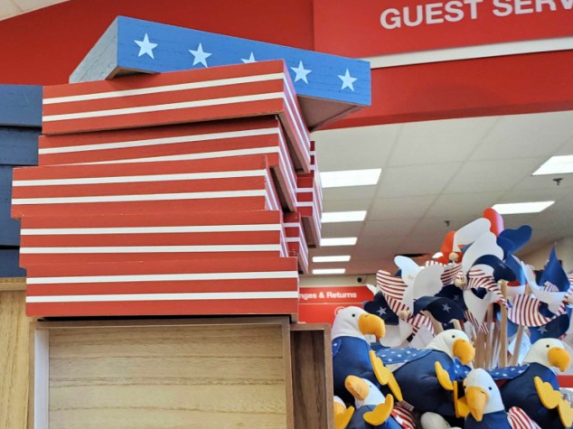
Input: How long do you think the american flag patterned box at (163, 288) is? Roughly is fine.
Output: 11 inches
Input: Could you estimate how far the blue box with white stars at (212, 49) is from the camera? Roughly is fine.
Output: 40 inches
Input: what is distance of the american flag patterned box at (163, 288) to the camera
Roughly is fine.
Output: 35 inches
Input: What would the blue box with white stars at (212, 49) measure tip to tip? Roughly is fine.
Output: 12 inches
